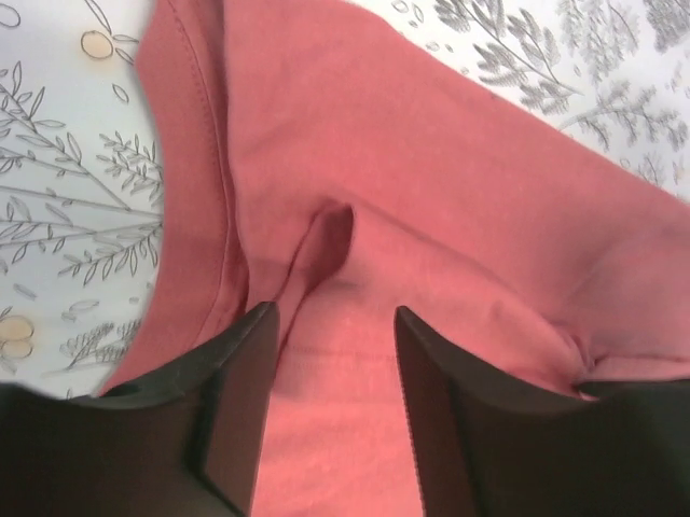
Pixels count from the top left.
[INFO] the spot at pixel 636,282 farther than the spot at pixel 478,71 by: 4.0 in
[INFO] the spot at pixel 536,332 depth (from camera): 8.8 in
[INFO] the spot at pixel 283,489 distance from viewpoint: 7.6 in
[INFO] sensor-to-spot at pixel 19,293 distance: 5.5 in
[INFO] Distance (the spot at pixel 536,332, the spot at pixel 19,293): 9.0 in
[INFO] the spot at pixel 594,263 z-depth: 10.4 in
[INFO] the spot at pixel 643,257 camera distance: 11.3 in
